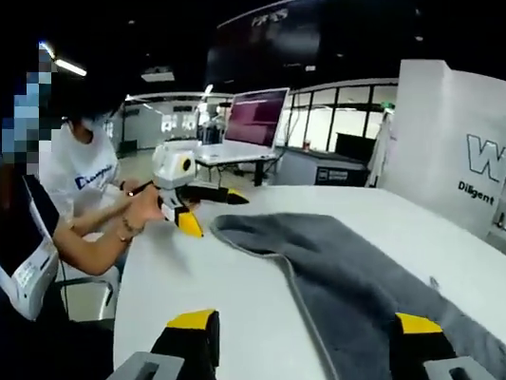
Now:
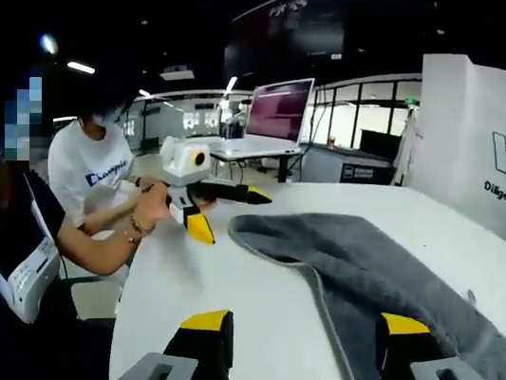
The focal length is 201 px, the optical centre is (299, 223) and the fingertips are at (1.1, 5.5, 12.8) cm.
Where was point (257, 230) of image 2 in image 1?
[237, 228]
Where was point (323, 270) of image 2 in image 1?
[295, 260]
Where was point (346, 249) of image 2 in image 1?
[317, 243]
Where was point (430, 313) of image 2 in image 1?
[395, 298]
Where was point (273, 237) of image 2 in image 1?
[253, 234]
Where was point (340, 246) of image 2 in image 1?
[311, 241]
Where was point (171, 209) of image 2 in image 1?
[163, 209]
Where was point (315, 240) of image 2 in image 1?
[288, 236]
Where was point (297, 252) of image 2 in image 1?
[273, 246]
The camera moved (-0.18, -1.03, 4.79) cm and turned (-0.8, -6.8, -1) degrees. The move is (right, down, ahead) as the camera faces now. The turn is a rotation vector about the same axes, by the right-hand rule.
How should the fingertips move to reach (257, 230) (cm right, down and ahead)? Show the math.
Match in image 1: (237, 228)
Lens distortion: small
With the camera's turn undone = (237, 228) rotated by (0.8, 6.8, 1) degrees = (262, 224)
Parallax in y = 224 − 230 = -6 px, too small to triangulate
Depth ≈ 37.5 cm
Right of the camera = (x − centre x) × depth ÷ focal length = (257 − 299) × 37.5 ÷ 201 = -7.8 cm
Down from the camera = (y − centre y) × depth ÷ focal length = (230 − 223) × 37.5 ÷ 201 = 1.3 cm
Offset = (right, down, depth) − fingertips = (-7.8, 1.3, 37.5) − (1.1, 5.5, 12.8) = (-8.9, -4.2, 24.7) cm
Between the fingers? no
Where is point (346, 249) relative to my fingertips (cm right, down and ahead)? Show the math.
Match in image 1: (317, 243)
Lens distortion: small
With the camera's turn undone = (317, 243) rotated by (0.8, 6.8, 1) degrees = (341, 241)
Parallax in y = 241 − 249 = -8 px, too small to triangulate
Depth ≈ 35.4 cm
Right of the camera ≈ 8.6 cm
Down from the camera ≈ 4.6 cm
Offset = (right, down, depth) − fingertips = (8.6, 4.6, 35.4) − (1.1, 5.5, 12.8) = (7.5, -0.9, 22.6) cm
Between the fingers? no
